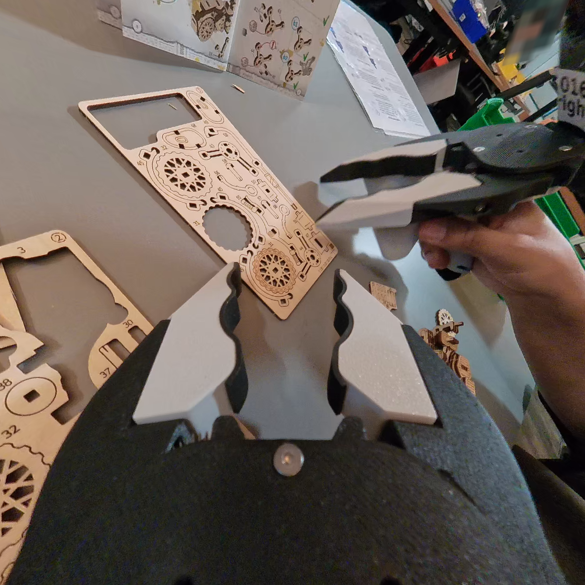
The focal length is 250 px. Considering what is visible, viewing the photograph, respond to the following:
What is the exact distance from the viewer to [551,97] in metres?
3.455

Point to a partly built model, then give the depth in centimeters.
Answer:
[446,345], 21.3 centimeters

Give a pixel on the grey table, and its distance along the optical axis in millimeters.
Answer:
(63, 158), 122 millimeters

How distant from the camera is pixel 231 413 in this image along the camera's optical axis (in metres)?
0.074

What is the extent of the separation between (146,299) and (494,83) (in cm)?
405.8

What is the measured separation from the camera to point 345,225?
175 millimetres

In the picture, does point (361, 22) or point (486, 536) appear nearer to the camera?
point (486, 536)

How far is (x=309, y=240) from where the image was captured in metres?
0.199

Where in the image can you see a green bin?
[484, 114]

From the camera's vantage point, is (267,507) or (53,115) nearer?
(267,507)

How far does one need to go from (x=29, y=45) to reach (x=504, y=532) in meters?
0.263

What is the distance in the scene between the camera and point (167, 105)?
0.548 ft

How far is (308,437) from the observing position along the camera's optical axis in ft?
0.483

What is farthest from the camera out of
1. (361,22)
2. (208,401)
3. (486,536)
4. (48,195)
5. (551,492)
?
(361,22)

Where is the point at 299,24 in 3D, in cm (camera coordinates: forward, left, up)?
(21.2, -0.6, 23.1)

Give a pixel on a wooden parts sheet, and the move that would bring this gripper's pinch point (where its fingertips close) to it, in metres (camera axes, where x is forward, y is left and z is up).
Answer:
(206, 189), offset (0.008, 0.056, 0.053)

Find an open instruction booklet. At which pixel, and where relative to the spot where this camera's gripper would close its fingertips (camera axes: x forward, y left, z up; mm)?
[253,41], offset (52, 32, 195)

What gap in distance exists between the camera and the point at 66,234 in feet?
0.357

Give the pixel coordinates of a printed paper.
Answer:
[373, 72]

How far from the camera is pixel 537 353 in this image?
0.243 metres

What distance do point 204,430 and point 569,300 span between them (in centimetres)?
27.8

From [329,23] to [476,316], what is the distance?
0.369 metres

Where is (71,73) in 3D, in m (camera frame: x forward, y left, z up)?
(0.138, 0.124, 0.123)
